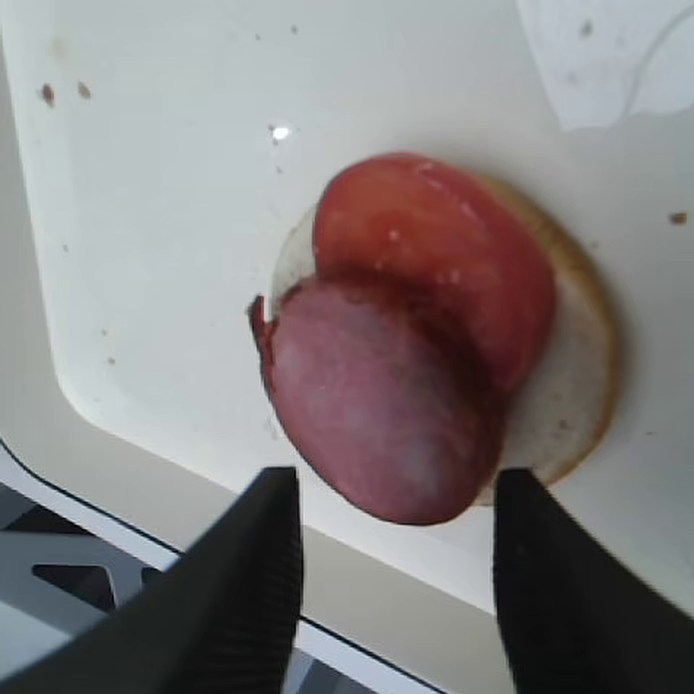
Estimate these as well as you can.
Gripper needs to face the tomato slice near (406, 217). What's the shift across and up/down? Give it in centimeters. Return JSON. Count right and up as positive.
=> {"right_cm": 0.2, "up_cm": 4.3}
Report the distance the tomato slice near (406, 217) lies ahead of the fingertips along the gripper's heading. Give it in centimeters. Return JSON.
=> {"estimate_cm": 3.8}
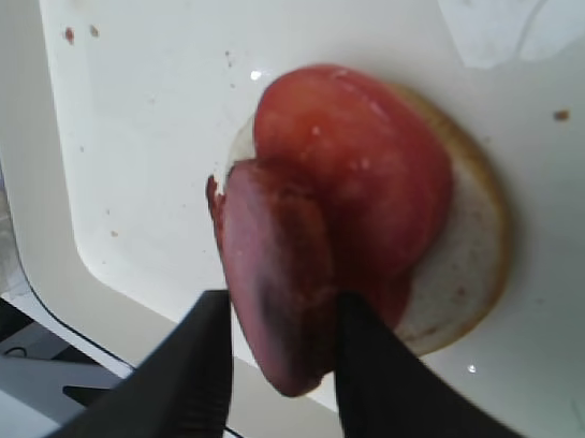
Gripper needs to face the tomato slice near (330, 120). What's the shift across and up/down? Give it in centimeters. Return JSON. Positive means right and up.
=> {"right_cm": 1.1, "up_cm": 4.3}
Report the distance the tomato slice near (330, 120) lies ahead of the fingertips along the gripper's heading. Give it in centimeters. Return JSON.
=> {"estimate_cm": 2.4}
